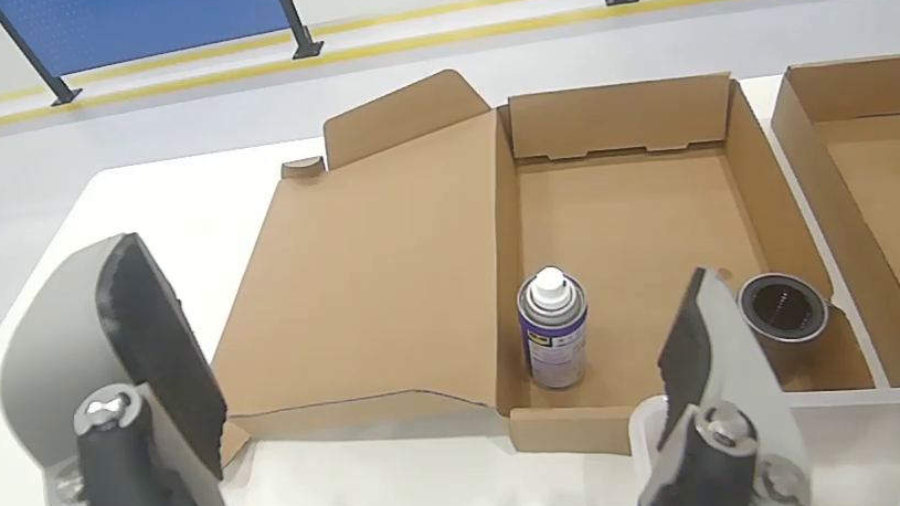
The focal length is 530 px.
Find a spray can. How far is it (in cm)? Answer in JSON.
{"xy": [551, 302], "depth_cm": 32.1}
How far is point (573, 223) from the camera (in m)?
0.487
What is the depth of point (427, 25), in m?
2.402
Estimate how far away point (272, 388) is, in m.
0.426
